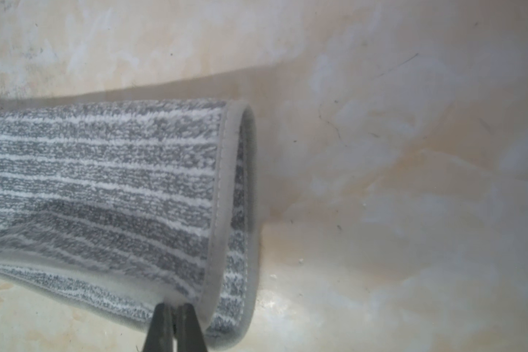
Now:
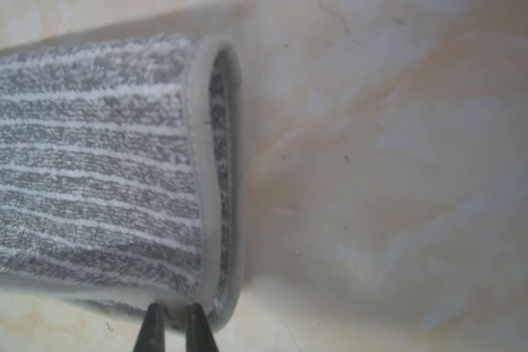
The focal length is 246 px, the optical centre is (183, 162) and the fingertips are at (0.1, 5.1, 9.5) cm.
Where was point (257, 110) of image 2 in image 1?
[272, 184]
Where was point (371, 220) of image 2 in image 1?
[358, 276]
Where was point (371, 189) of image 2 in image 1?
[357, 253]
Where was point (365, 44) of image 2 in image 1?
[352, 148]
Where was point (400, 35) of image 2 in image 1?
[377, 145]
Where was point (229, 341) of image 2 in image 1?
out of view
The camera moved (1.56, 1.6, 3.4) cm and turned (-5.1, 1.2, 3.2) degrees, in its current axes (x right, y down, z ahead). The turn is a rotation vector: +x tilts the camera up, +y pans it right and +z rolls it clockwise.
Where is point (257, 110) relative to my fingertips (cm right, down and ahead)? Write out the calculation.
Same point in image 1: (272, 184)
Lens distortion: small, but non-square pixels can throw off triangulation
Estimated depth ≈ 9.8 cm
Right of the camera ≈ 3.0 cm
Down from the camera ≈ -1.9 cm
From the fingertips = (right, down, depth) − fingertips = (3.0, -1.9, 9.8) − (0.1, 5.1, 9.5) = (2.9, -7.0, 0.3) cm
Would the fingertips close on that exact spot? no
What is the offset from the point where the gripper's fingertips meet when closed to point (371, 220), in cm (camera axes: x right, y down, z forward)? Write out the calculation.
Same point in image 1: (358, 276)
Lens distortion: small
With the camera's turn undone = (358, 276) rotated by (5.1, -1.2, -3.2) degrees = (350, 240)
Shift in x = 350 − 371 = -21 px
Pixels from centre = 350 − 183 = 167 px
Depth = (focal length × move right − pixels from centre × move ahead) ÷ shift = (246 × 1.56 − 167 × 3.4) ÷ (-21) = (383.76 − 567.8) ÷ (-21) = -184.04 ÷ (-21) = 8.8 cm
Right of the camera ≈ 6.7 cm
Down from the camera ≈ 1.9 cm
From the fingertips = (right, down, depth) − fingertips = (6.7, 1.9, 8.8) − (0.1, 5.1, 9.5) = (6.6, -3.2, -0.7) cm
Would the fingertips close on that exact spot? no
